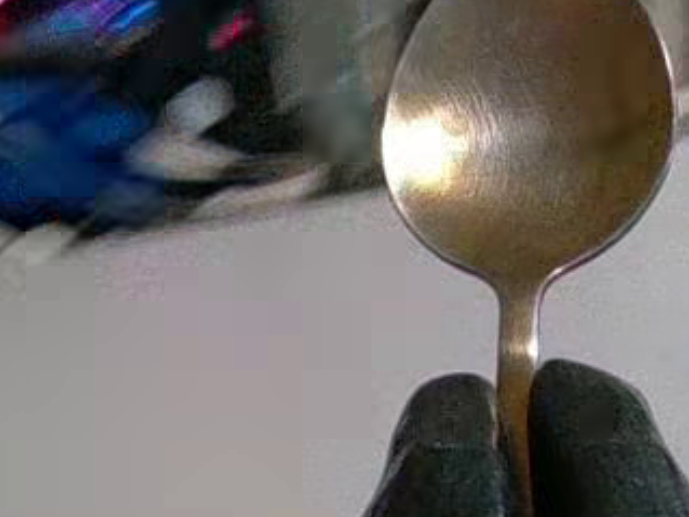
Prompt: Checking: how far is the point at [601, 195] from my camera right now in inches? Return JSON.
Response: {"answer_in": 4.6}

Prompt: Report the depth value at the point at [497, 141]. [inches] Return JSON.
Response: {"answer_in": 4.8}

Prompt: What's the camera depth reading for the point at [603, 451] in inches? Return JSON.
Response: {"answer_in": 2.8}

Prompt: Compare the depth of the point at [93, 96] and the point at [484, 78]. Which is farther? Return JSON.
Response: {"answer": "point at [93, 96]"}

Prompt: Looking at this photo, is the point at [217, 150] or the point at [491, 232] farther from where the picture was taken? Return JSON.
Response: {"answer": "point at [217, 150]"}

Prompt: distance from the point at [601, 195] to the point at [497, 141] in inches? Return JSON.
Response: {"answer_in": 0.6}

